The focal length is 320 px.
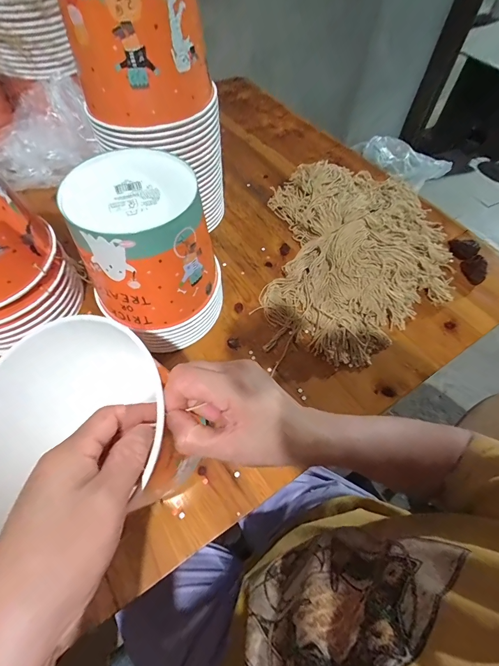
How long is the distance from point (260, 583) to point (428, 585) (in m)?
0.178

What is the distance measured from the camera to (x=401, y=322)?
1.442 ft

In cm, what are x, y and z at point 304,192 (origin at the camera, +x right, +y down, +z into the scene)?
(9.4, -23.9, 54.4)

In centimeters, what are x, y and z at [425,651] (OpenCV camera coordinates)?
(10.4, 18.8, 18.9)

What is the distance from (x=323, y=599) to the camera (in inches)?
10.85

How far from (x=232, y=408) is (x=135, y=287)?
7.05 inches

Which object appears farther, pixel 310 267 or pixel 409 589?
pixel 310 267

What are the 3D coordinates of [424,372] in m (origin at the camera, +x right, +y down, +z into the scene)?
(0.223, 0.050, 0.407)

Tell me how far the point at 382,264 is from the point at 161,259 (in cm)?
28.9

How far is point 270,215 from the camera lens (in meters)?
0.554

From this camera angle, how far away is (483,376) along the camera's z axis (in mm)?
1184

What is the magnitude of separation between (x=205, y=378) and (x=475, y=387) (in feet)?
4.288

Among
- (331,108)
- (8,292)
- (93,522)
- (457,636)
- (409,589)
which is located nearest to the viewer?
(93,522)

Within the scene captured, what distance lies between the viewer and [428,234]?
0.525 meters

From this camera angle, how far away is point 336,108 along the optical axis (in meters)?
1.382

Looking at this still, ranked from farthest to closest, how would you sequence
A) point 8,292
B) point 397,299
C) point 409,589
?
point 397,299 → point 8,292 → point 409,589

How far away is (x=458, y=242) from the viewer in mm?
486

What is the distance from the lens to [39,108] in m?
0.526

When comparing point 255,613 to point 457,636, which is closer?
point 457,636

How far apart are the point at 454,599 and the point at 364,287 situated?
32.0 centimetres

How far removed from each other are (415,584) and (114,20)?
0.533 m

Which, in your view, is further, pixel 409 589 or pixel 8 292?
pixel 8 292

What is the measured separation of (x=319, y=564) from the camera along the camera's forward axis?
12.37 inches
